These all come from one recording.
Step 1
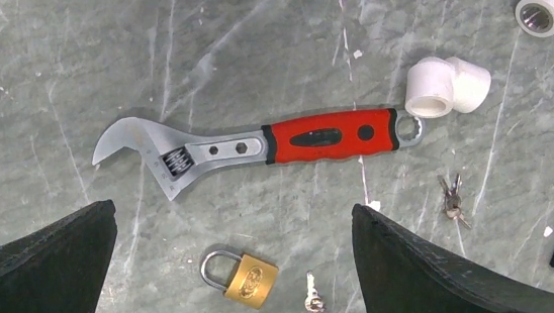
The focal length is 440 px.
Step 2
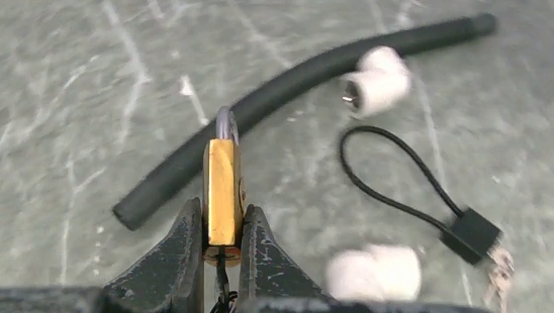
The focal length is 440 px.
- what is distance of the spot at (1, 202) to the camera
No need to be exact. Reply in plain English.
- The depth of the spot at (1, 202) is 29 centimetres.
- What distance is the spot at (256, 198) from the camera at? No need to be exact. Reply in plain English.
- From the viewpoint of this photo, the spot at (256, 198) is 33 centimetres away.
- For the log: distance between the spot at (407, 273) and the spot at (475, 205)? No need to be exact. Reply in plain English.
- From the spot at (407, 273) to the spot at (475, 205) it is 11 centimetres.
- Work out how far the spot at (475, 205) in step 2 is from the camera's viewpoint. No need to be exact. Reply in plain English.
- The spot at (475, 205) in step 2 sits 36 centimetres from the camera.
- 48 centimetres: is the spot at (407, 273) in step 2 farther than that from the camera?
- No.
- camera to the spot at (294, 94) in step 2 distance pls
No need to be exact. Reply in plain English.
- In camera coordinates, the spot at (294, 94) in step 2 has a depth of 37 centimetres.
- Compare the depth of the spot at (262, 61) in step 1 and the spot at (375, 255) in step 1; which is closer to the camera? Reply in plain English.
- The nearer to the camera, of the spot at (262, 61) in step 1 and the spot at (375, 255) in step 1, is the spot at (375, 255) in step 1.
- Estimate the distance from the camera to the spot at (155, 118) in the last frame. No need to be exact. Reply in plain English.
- The image puts the spot at (155, 118) in the last frame at a depth of 35 centimetres.
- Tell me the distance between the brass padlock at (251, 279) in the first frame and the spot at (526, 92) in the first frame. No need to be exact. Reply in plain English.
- The direct distance between the brass padlock at (251, 279) in the first frame and the spot at (526, 92) in the first frame works out to 29 centimetres.
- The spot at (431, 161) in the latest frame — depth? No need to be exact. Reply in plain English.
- In camera coordinates, the spot at (431, 161) in the latest frame has a depth of 37 centimetres.
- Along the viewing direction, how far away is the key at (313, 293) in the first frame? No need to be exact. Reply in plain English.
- The scene depth at the key at (313, 293) in the first frame is 36 centimetres.
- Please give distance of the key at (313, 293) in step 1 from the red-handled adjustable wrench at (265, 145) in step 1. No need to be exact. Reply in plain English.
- The real-world distance between the key at (313, 293) in step 1 and the red-handled adjustable wrench at (265, 145) in step 1 is approximately 13 centimetres.
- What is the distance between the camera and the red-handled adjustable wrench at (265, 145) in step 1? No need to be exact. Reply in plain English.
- The range from the camera to the red-handled adjustable wrench at (265, 145) in step 1 is 32 centimetres.
